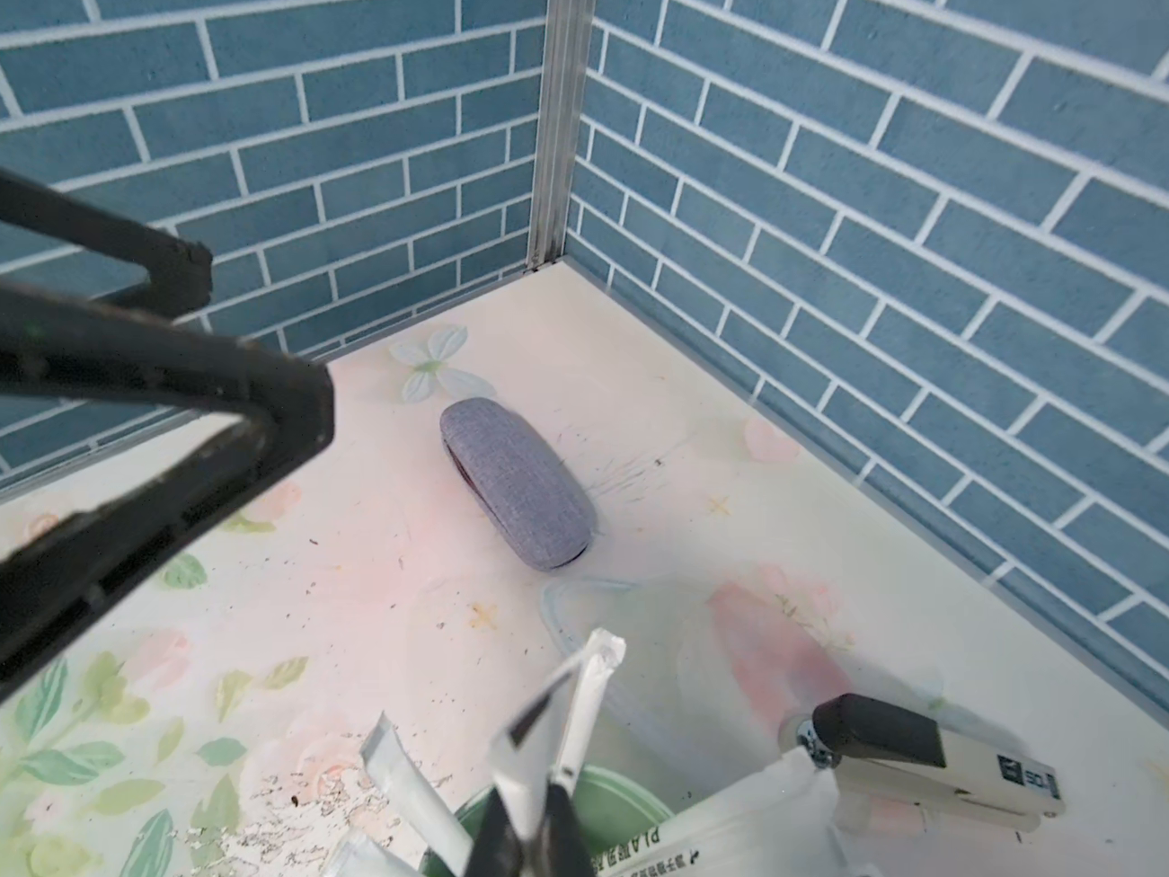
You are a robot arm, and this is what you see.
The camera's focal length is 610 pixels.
Question: How much is the width of the grey fabric case? Round it.
Answer: 7 centimeters

Question: How far is the stapler @ x=890, y=755 away from the grey fabric case @ x=531, y=497? Round it.
Answer: 26 centimeters

Question: What depth does the camera see the stapler at? Round it.
Answer: 35 centimeters

Question: How far off is the grey fabric case from whoever took this picture? Round it.
Answer: 45 centimeters

Question: Give me a length estimate for the grey fabric case. Round it.
Answer: 15 centimeters

